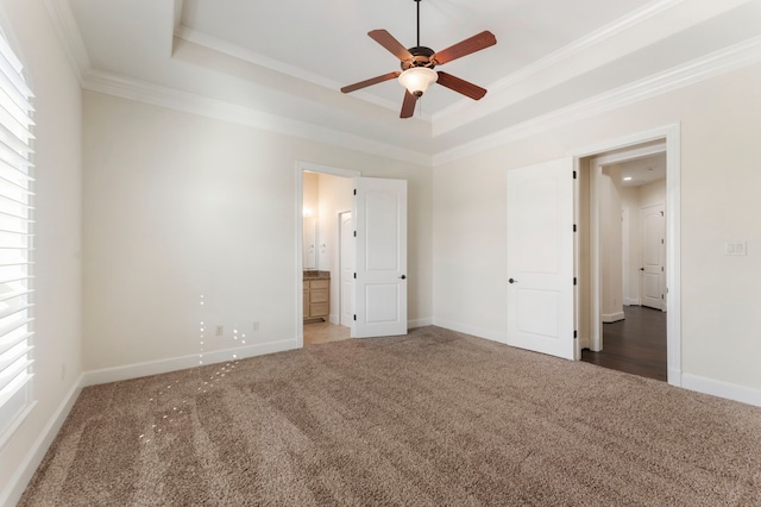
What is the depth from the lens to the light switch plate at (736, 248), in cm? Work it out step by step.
Opposite edges: (724, 248), (746, 248)
Actual span across the view ≈ 19.1 cm
Span in the image = 746 - 724 = 22 px
Focal length ≈ 330 px
Distance from the camera = focal length · actual span / span in the image = 330 · 19.1 / 22 = 286.5 cm
